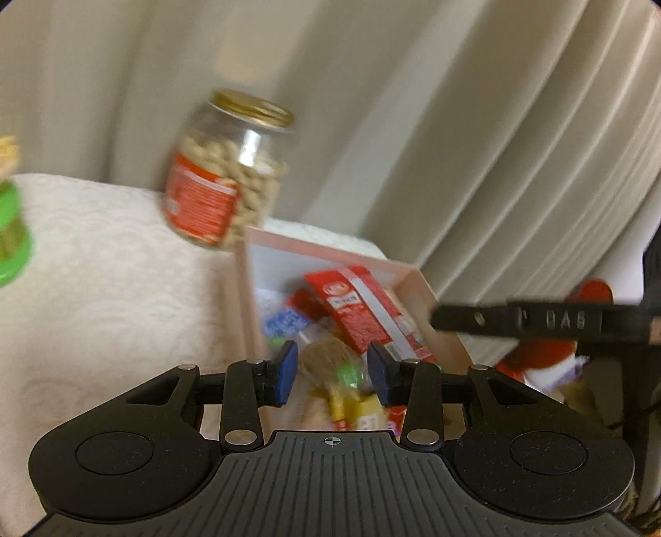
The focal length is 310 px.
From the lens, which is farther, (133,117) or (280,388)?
(133,117)

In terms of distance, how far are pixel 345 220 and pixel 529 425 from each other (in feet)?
1.357

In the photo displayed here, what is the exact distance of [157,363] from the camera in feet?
0.619

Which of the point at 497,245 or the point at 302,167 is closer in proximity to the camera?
the point at 302,167

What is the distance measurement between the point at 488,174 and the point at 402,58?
8.44 inches

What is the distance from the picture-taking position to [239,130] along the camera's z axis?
0.251m

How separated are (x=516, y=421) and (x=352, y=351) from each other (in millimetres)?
169

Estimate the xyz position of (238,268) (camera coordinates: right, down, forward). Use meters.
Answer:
(-0.069, -0.004, 0.222)

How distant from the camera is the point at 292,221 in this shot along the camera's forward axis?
1.347ft

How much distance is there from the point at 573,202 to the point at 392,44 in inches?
21.21

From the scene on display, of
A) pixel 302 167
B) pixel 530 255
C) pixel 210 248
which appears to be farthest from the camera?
pixel 530 255

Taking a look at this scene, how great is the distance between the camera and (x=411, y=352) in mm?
232

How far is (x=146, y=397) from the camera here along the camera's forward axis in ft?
0.237

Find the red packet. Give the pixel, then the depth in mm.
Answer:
[364, 313], 250 mm

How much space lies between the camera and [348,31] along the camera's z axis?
10.08 inches

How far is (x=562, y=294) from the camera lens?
39.75 inches

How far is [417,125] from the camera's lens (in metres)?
0.377

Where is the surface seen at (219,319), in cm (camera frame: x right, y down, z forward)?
(-9.2, 3.8, 24.4)
